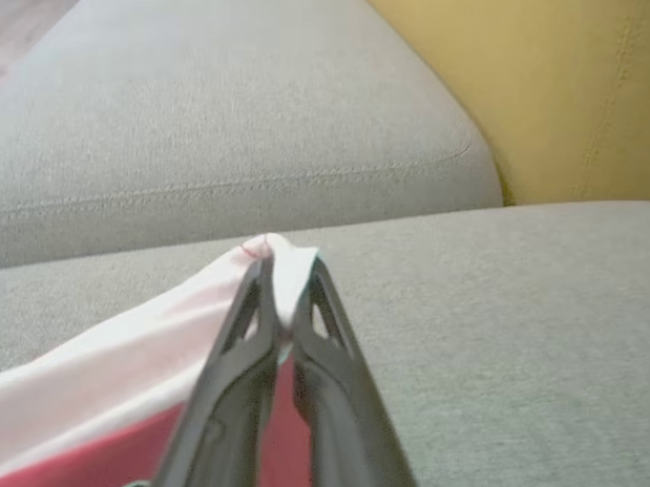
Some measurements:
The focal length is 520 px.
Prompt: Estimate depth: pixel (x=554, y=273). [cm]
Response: 29.0

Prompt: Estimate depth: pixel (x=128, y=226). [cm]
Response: 42.3

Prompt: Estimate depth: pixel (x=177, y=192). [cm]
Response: 42.8

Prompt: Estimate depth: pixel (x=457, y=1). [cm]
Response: 59.1

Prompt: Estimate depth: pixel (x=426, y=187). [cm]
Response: 46.7

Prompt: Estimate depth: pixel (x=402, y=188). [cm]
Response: 46.1

